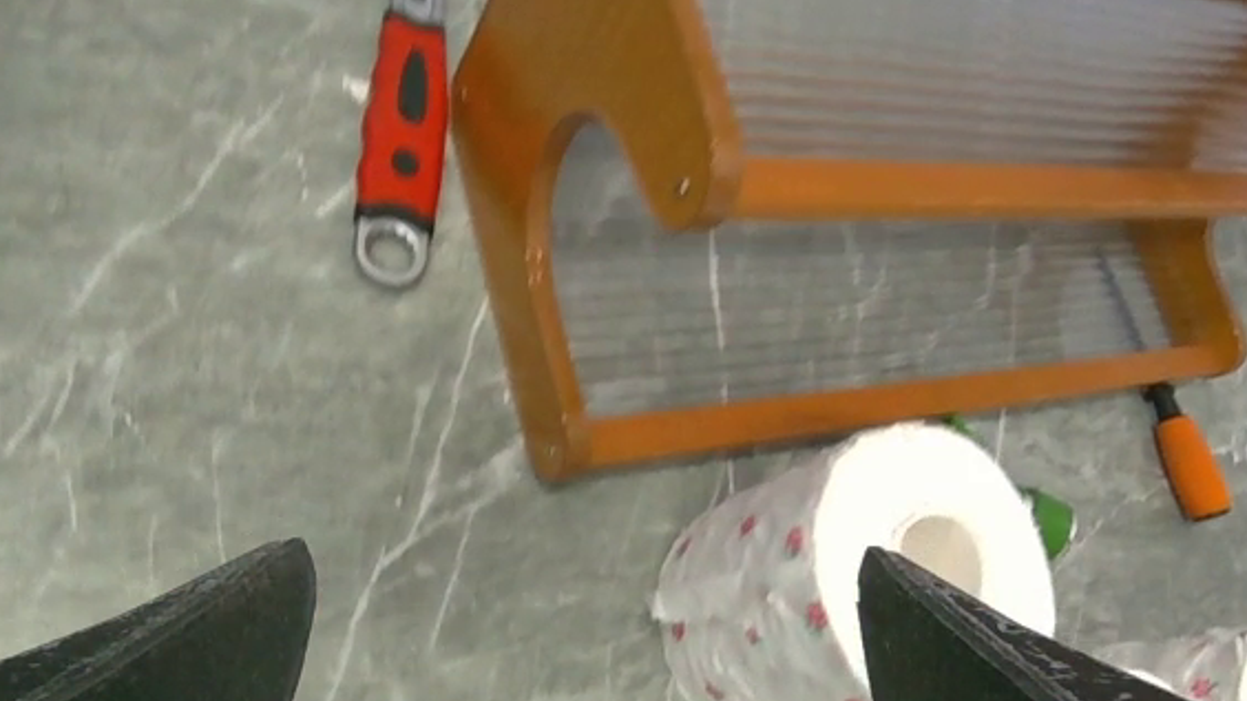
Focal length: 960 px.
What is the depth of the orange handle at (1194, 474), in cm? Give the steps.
Real size ≈ 6.6 cm
Edge pixels: (1171, 416), (1212, 519)
Size in the image = √((1212 - 1171)² + (519 - 416)²) = 111 px
Depth = focal length · real size / size in the image = 960 · 6.6 / 111 = 57.1 cm
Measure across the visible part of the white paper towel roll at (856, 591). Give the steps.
Real size ≈ 15.5 cm
Edge pixels: (674, 680), (1027, 510)
Size in the image = √((1027 - 674)² + (680 - 510)²) = 392 px
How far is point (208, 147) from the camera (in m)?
0.39
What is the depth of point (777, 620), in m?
0.33
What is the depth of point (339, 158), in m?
0.41
